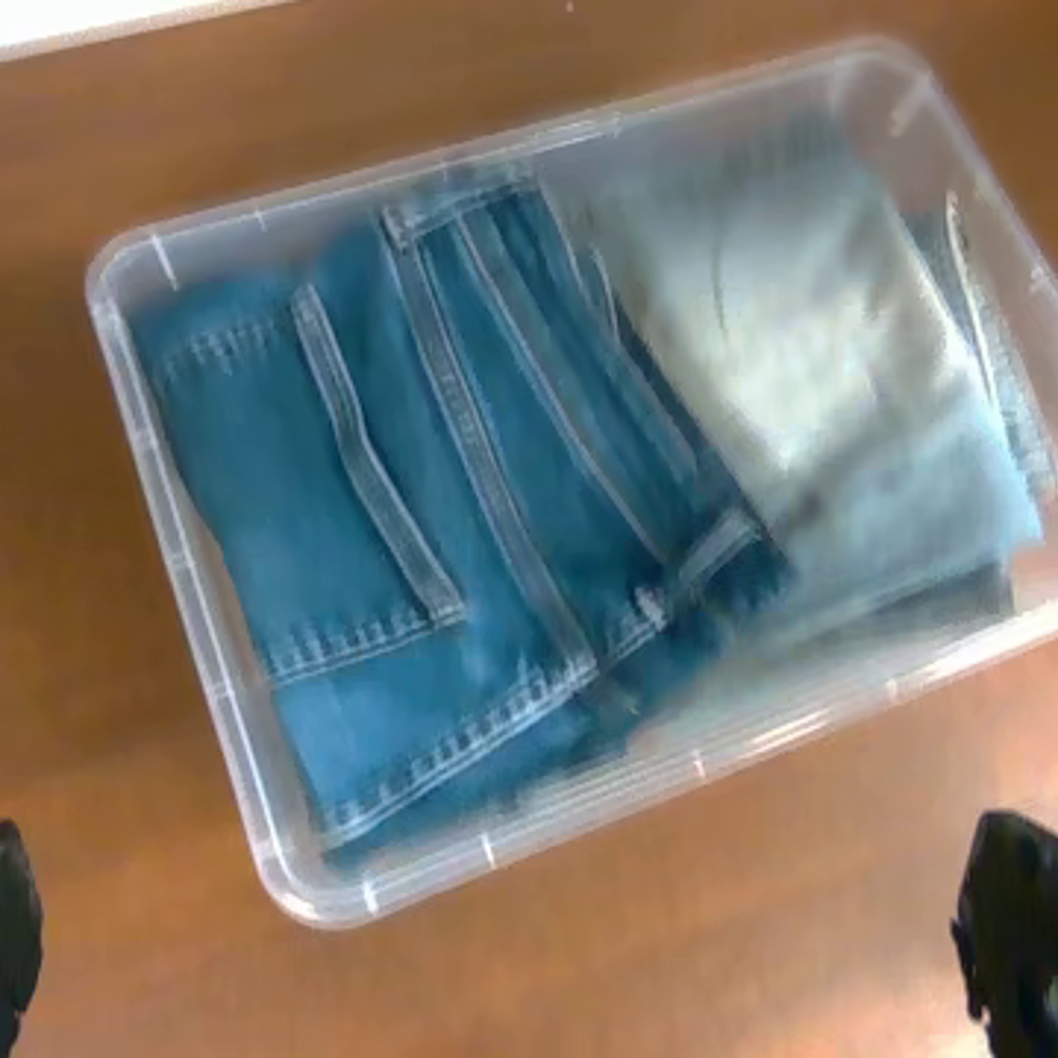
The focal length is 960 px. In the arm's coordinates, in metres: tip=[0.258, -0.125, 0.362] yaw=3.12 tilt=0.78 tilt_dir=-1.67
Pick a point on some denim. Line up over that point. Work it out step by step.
Denim: at (501, 553)
Where the gripper would land: (445, 857)
Offset right in the picture ~ 0.018 m
Offset up in the picture ~ 0.110 m
Picture right, in the arm's axes = (cos(yaw), sin(yaw)) = (cos(3.12), sin(3.12)) = (-1.000, 0.022)
Picture up, in the arm's axes = (-sin(yaw), cos(yaw)) = (-0.022, -1.000)
Move = offset right * picture right + offset up * picture up = 0.018 * (-1.000, 0.022) + 0.110 * (-0.022, -1.000) = (-0.020, -0.110) m
Target = tip + move = (0.258, -0.125) + (-0.020, -0.110) = (0.238, -0.235) m
Length of the move = sqrt((-0.020)**2 + (-0.110)**2) = 0.112 m
Lined up to begin with (within 0.02 m)? 0.112 >= 0.02, so no
